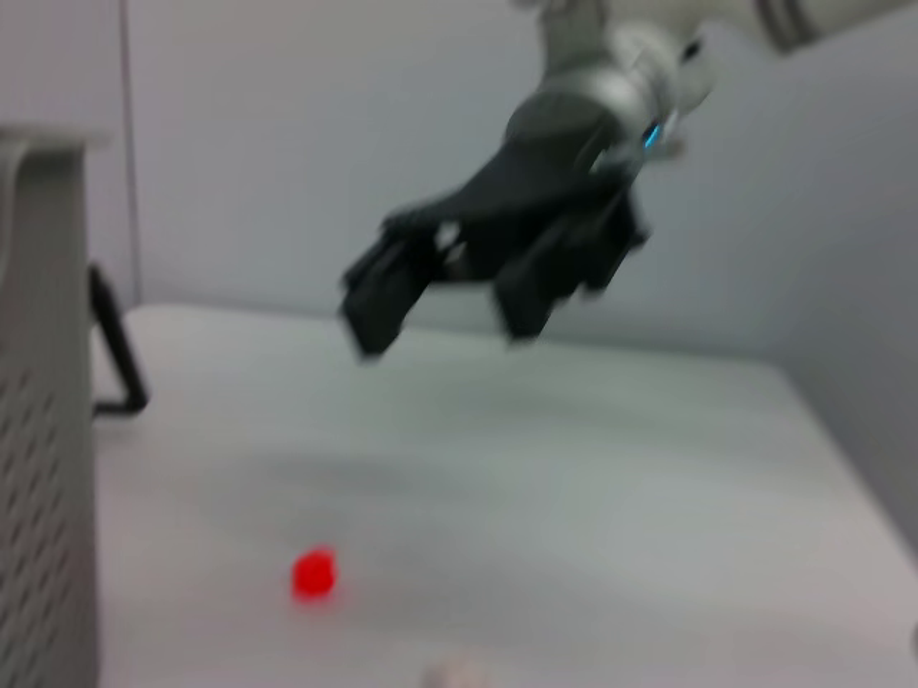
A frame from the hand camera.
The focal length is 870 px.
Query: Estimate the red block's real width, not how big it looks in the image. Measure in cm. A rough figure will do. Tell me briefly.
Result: 2 centimetres wide.
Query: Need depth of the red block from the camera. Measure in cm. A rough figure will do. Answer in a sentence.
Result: Its depth is about 37 centimetres.
